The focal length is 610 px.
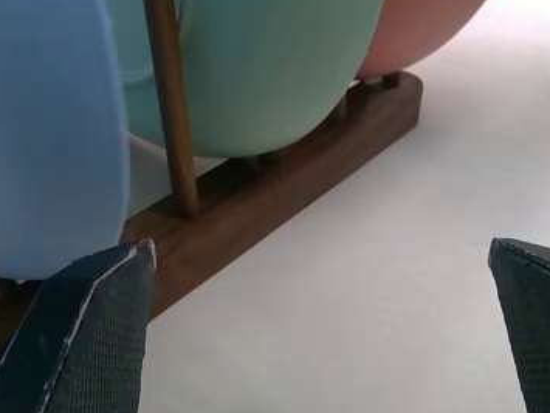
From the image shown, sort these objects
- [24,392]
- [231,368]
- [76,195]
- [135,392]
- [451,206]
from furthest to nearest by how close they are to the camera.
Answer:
[451,206] → [231,368] → [76,195] → [135,392] → [24,392]

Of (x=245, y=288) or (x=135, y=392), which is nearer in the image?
(x=135, y=392)

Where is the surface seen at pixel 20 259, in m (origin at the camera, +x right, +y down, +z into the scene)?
(-0.057, 0.012, 0.137)

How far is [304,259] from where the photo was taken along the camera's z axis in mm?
199

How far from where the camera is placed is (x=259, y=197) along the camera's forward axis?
0.212m

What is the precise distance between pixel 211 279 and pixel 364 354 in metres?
0.054

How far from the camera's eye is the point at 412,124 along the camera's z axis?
262mm

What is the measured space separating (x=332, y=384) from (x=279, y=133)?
8.0 centimetres

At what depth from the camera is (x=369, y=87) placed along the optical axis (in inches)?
10.30

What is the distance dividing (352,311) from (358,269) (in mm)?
18

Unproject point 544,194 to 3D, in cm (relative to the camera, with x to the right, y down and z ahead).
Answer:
(9.9, -0.5, 22.5)

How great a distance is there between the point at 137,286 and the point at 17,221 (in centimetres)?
4.6

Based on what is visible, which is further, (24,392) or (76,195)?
(76,195)

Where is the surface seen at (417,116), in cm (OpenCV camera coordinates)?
(6.1, -3.8, 26.3)

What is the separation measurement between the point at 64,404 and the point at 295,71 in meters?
0.127

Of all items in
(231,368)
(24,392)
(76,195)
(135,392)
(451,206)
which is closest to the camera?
(24,392)

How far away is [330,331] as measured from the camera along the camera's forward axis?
6.91 inches

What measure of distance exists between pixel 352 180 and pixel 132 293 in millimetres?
153

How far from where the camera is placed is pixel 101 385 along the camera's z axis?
74 mm

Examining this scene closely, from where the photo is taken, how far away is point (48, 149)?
0.367 feet

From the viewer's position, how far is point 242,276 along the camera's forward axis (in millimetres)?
194

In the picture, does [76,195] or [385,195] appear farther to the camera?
[385,195]

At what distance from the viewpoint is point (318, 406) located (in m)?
0.155
